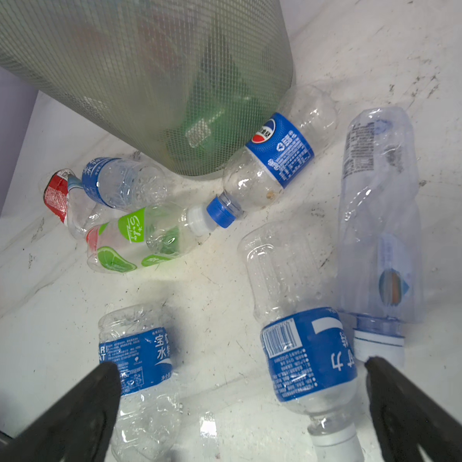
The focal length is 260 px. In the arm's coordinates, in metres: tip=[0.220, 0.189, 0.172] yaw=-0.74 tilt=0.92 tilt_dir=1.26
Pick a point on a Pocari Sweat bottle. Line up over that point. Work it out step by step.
Pocari Sweat bottle: at (311, 361)
Going straight down, the gripper lands at: (305, 348)
Gap right in the picture ≈ 0.003 m
Gap up in the picture ≈ -0.008 m
Picture right, in the arm's axes = (cos(yaw), sin(yaw)) = (cos(-0.74), sin(-0.74)) = (0.738, -0.674)
Picture up, in the arm's axes = (-sin(yaw), cos(yaw)) = (0.674, 0.738)
Move = gap right * picture right + gap up * picture up = 0.003 * (0.738, -0.674) + (-0.008) * (0.674, 0.738) = (-0.003, -0.008) m
Target = tip + move = (0.220, 0.189) + (-0.003, -0.008) = (0.217, 0.181) m
Length of the move = sqrt((-0.003)^2 + (-0.008)^2) = 0.009 m
Lined up before moving (within 0.02 m)? 0.009 < 0.02, so yes
